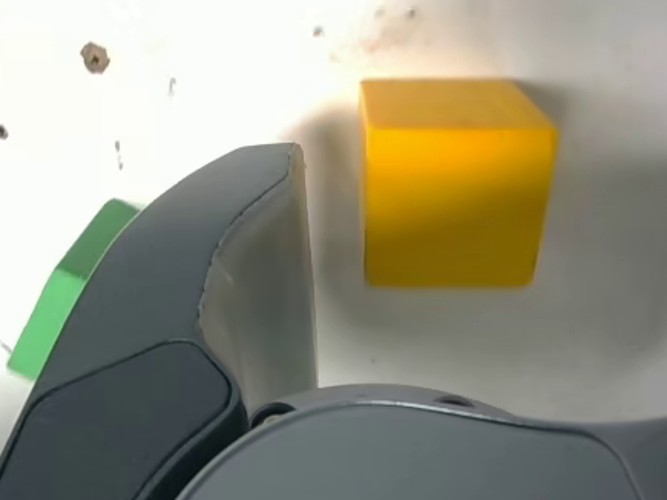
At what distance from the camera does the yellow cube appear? Close to 12.5 cm.
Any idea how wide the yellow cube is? About 3.9 cm across.
